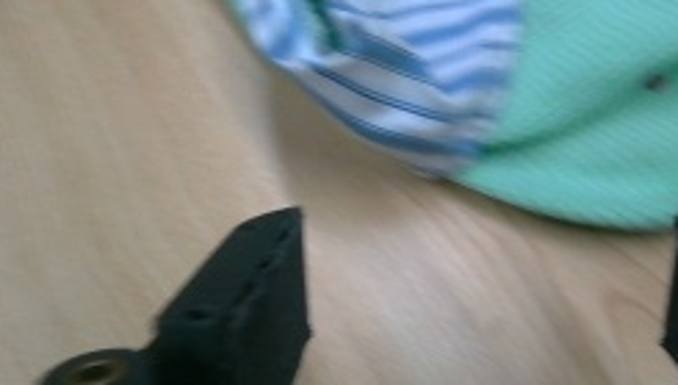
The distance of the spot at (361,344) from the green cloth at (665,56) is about 100 mm.
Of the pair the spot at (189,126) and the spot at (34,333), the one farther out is the spot at (189,126).
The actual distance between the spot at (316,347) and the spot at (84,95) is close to 86 mm.
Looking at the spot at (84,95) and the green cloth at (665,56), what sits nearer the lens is the green cloth at (665,56).
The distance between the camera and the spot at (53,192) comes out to 147 mm.
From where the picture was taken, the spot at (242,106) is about 155 mm away.
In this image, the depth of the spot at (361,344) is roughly 126 mm.
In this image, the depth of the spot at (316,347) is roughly 126 mm.
